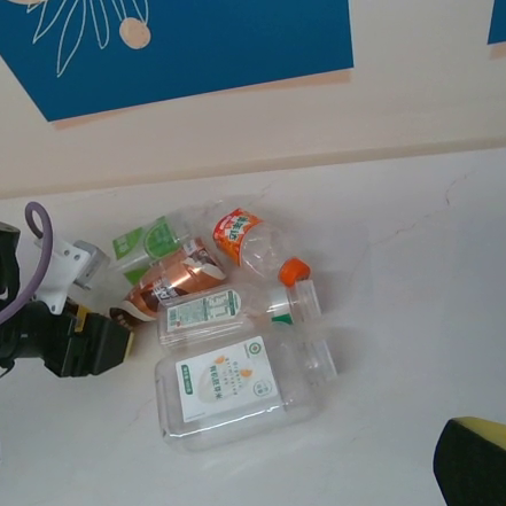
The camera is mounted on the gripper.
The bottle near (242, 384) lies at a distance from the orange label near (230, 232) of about one hundred seventy-seven millimetres.
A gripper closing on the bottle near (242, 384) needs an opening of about ninety-two millimetres.
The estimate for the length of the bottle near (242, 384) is one hundred sixty-two millimetres.
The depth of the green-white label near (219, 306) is four hundred forty-three millimetres.
